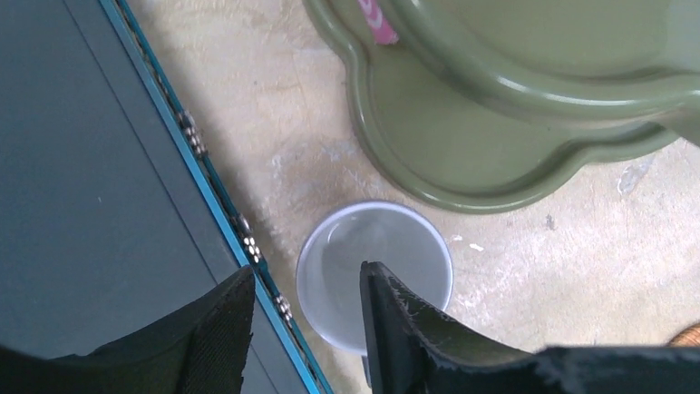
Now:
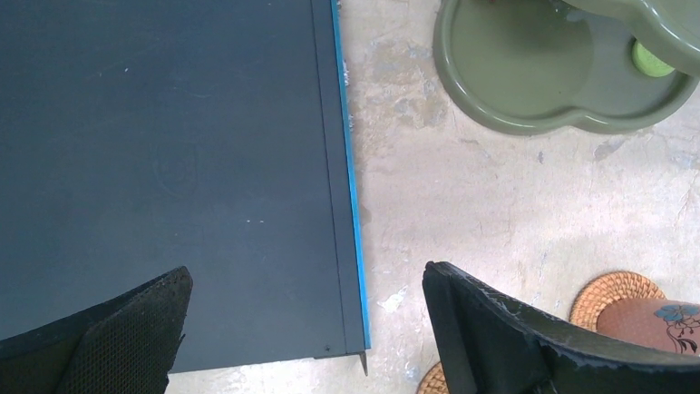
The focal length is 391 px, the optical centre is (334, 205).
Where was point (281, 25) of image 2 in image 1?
[129, 222]
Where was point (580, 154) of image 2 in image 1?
[601, 197]
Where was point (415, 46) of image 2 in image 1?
[333, 143]
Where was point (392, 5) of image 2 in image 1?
[279, 99]
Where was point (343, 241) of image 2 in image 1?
out of view
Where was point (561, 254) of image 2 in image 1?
[615, 332]
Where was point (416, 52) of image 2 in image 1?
[337, 150]
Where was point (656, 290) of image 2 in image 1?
out of view
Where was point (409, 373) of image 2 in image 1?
out of view
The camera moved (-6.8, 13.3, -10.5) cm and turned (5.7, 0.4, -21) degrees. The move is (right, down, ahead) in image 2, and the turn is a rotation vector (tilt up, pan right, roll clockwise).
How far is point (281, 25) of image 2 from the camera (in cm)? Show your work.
Same point in image 1: (129, 222)
Lens distortion: small
Without the rotation = (129, 222) rotated by (-5.7, -0.4, 21) degrees = (126, 185)
Shift in y = 185 - 25 = 160 px
Pixels from centre = 185 - 205 = -20 px
Depth = (focal length * move down - pixels from centre * move ahead) / shift = (391 * 13.3 - (-20) * (-10.5)) / 160 = (5200.3 - 210) / 160 = 4990.3 / 160 = 31.2 cm
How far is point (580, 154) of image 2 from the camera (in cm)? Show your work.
Same point in image 1: (601, 197)
Lens distortion: small
Without the rotation = (601, 197) rotated by (-5.7, -0.4, 21) degrees = (579, 332)
Shift in y = 332 - 154 = 178 px
Pixels from centre = 332 - 205 = 127 px
Depth = (focal length * move down - pixels from centre * move ahead) / shift = (391 * 13.3 - 127 * (-10.5)) / 178 = (5200.3 - (-1333.5)) / 178 = 6533.8 / 178 = 36.7 cm
